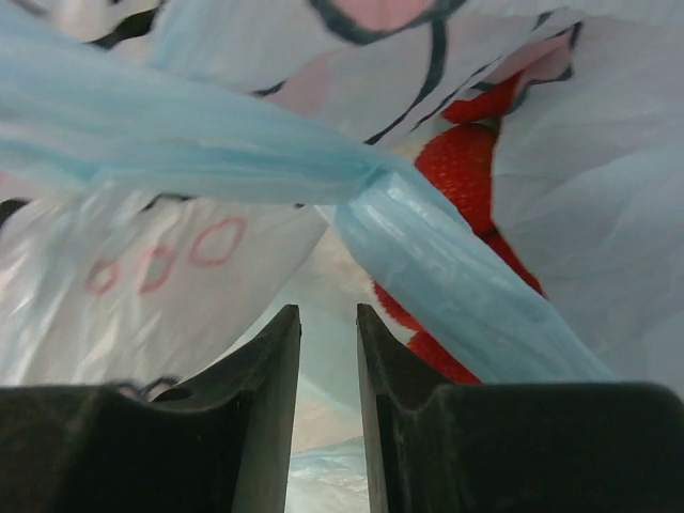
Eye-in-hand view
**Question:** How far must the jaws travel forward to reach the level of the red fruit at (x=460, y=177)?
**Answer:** Still 0.040 m.

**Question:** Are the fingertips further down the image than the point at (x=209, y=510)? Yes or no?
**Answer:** No.

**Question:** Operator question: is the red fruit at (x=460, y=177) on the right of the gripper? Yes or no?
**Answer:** Yes

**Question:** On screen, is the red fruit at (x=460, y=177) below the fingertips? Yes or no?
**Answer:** No.

